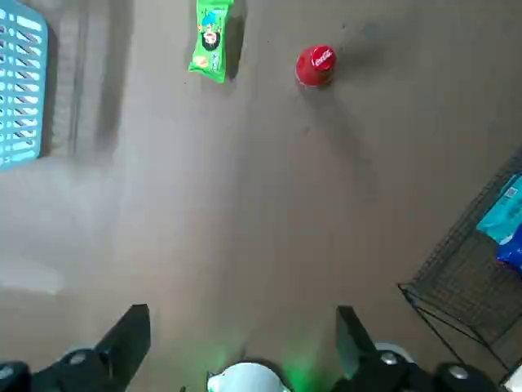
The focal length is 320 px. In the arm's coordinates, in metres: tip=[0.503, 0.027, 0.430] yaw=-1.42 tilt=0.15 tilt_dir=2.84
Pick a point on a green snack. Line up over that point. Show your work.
Green snack: at (209, 57)
Spot straight below the gripper: (273, 168)
Error right in the picture ≈ -0.099 m
Error up in the picture ≈ 0.180 m
Picture right, in the arm's axes = (cos(yaw), sin(yaw)) = (cos(-1.42), sin(-1.42)) = (0.150, -0.989)
Picture up, in the arm's axes = (-sin(yaw), cos(yaw)) = (0.989, 0.150)
Move = error right × picture right + error up × picture up = -0.099 × (0.150, -0.989) + 0.180 × (0.989, 0.150) = (0.163, 0.125) m
New position = tip + move = (0.503, 0.027) + (0.163, 0.125) = (0.666, 0.152) m
Distance to move = √(0.163² + 0.125²) = 0.205 m
Lined up already (within 0.02 m)? 0.205 ≥ 0.02, so no
